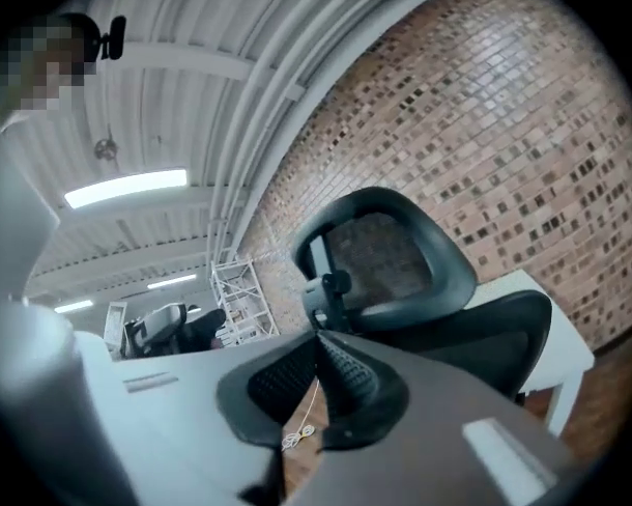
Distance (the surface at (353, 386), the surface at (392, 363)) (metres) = 0.025
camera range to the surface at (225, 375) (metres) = 0.053
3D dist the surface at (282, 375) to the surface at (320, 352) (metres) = 0.032
